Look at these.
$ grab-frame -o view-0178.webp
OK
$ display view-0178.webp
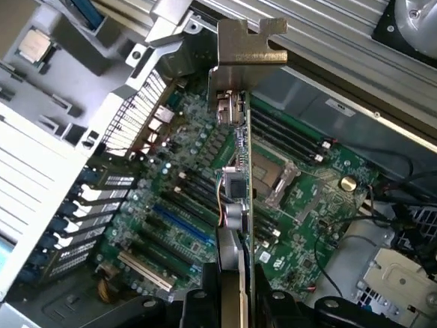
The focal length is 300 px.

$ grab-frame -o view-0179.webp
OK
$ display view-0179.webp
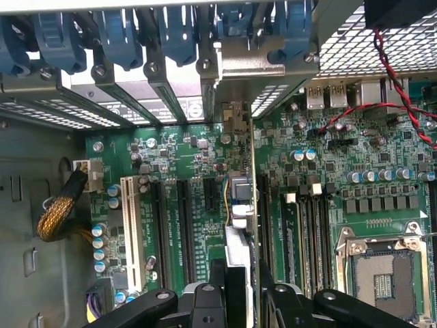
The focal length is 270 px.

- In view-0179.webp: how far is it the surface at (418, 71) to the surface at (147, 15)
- 0.186 m
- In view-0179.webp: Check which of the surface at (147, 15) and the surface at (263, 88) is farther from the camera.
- the surface at (263, 88)
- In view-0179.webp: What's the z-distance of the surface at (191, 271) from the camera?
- 0.214 m
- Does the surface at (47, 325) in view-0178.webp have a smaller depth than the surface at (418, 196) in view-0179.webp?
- no
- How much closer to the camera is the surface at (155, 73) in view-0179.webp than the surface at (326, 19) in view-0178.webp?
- 0.346 m
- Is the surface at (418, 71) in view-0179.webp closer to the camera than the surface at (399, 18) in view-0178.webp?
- yes
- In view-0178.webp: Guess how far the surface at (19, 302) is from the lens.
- 0.281 m
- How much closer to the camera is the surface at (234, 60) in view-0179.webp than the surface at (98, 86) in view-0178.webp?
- 0.346 m
